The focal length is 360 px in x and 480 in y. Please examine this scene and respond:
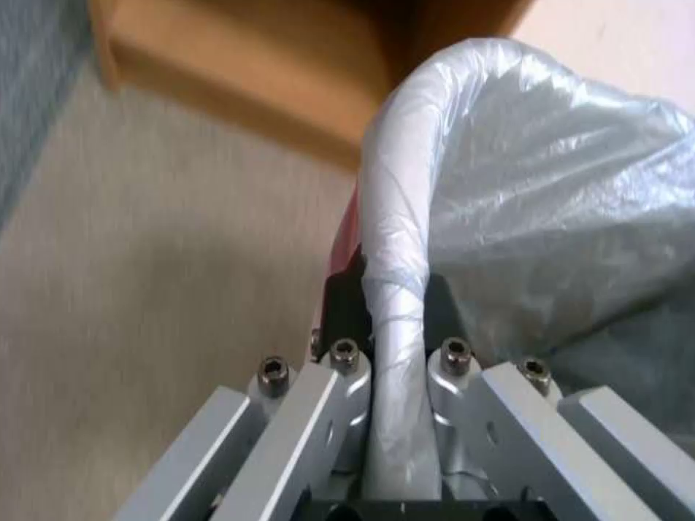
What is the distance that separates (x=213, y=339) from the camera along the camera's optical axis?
1.252 feet

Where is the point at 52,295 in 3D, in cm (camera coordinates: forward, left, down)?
(33.9, 28.4, 2.6)

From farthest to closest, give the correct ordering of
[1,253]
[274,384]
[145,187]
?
[145,187] → [1,253] → [274,384]

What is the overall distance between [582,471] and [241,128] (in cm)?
48.2

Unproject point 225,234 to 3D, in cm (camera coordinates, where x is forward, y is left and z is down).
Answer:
(42.6, 14.6, -2.3)

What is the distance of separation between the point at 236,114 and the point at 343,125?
0.457 ft

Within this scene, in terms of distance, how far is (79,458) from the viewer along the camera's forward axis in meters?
0.307

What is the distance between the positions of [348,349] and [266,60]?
16.28 inches

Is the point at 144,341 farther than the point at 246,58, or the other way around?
the point at 246,58

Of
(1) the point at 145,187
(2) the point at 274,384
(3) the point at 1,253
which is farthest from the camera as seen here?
(1) the point at 145,187

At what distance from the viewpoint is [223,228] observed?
0.427 metres

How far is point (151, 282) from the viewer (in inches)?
14.85

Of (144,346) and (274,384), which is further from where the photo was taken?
(144,346)

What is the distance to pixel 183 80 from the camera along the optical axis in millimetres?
424

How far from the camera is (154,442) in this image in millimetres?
330

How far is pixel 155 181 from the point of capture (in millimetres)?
415

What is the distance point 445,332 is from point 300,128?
0.397 meters

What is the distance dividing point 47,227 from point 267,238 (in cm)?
22.4

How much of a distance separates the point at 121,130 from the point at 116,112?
1.9cm

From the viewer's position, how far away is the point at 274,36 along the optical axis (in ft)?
1.517

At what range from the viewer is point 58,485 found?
11.65 inches

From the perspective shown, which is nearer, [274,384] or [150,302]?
[274,384]

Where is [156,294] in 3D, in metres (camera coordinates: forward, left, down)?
(0.375, 0.202, 0.027)
